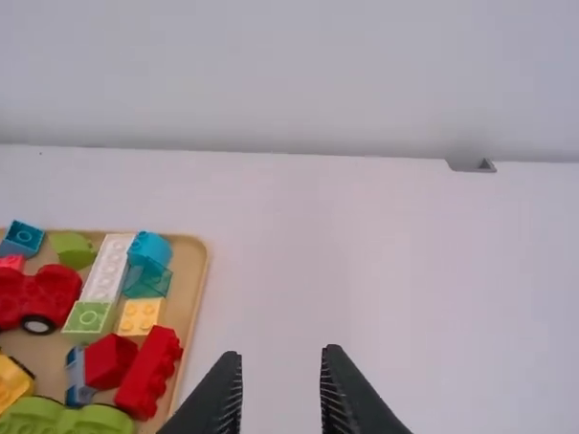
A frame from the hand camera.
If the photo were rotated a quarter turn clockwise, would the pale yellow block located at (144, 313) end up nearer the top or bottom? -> top
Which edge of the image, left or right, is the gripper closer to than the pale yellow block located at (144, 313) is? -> right
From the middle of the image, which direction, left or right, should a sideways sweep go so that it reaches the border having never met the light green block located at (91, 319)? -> right
